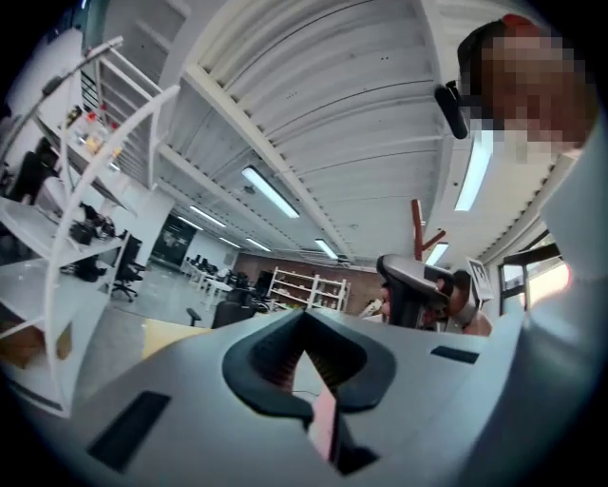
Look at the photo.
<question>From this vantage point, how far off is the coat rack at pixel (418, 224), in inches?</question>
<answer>17.3 in</answer>
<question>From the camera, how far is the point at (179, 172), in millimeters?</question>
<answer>2624 mm</answer>
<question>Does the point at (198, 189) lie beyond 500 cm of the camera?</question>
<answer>no</answer>
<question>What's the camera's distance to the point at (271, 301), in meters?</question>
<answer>2.447 m</answer>
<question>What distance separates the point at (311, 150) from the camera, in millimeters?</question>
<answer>1653 mm</answer>
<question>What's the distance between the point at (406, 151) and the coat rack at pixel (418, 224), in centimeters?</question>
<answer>143.6 cm</answer>
